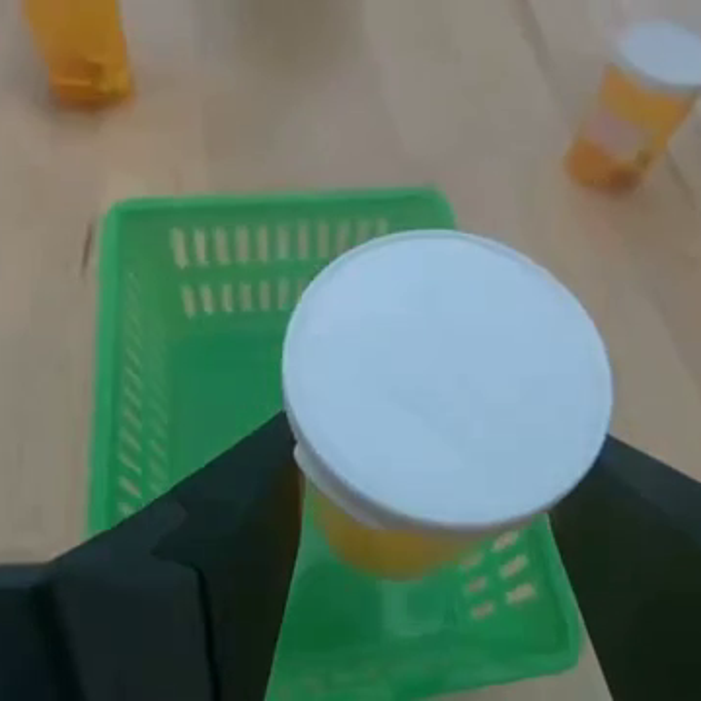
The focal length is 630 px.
need distance the bottle at (657,76) to the green basket at (211,259)
Answer in mm.
About 195 millimetres.

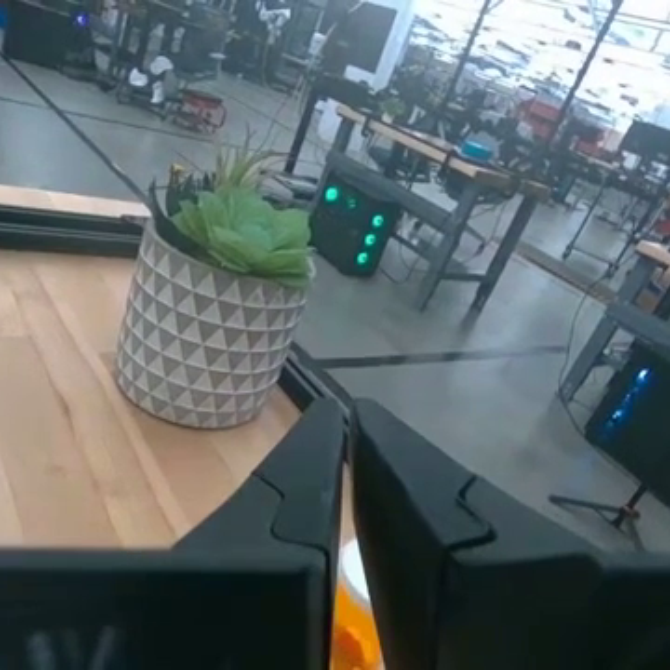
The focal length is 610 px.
need distance the potted plant at (226,270) to the white patterned pot at (209,324)
Answer in mm.
About 39 millimetres.

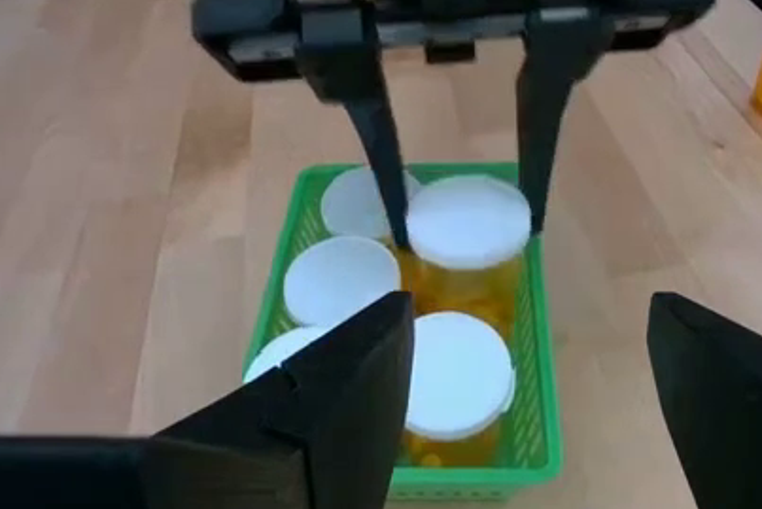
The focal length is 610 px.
need distance the pill bottle at (464,377) to the white cap at (467,210)
Answer in mm.
About 59 millimetres.

